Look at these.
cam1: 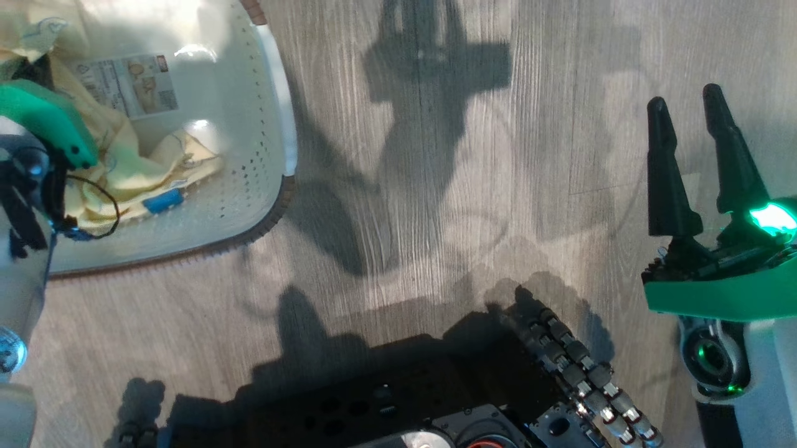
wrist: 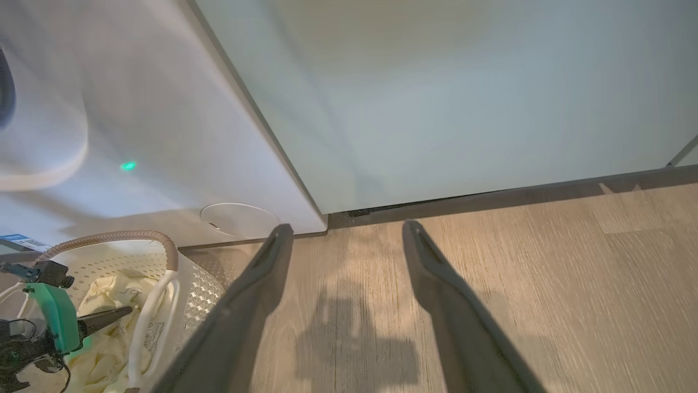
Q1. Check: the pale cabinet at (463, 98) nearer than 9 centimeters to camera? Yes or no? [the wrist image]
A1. No

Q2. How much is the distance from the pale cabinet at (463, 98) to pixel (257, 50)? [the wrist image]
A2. 15.8 centimeters

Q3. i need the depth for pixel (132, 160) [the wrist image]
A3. 26.5 centimeters

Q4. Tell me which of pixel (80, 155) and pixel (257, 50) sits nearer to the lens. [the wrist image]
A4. Pixel (257, 50)

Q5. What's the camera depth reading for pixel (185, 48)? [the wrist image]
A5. 17.3 centimeters

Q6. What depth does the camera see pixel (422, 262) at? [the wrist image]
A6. 8.3 centimeters

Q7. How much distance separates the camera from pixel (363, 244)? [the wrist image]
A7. 41.6 centimeters

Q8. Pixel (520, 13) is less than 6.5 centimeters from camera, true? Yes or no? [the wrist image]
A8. No

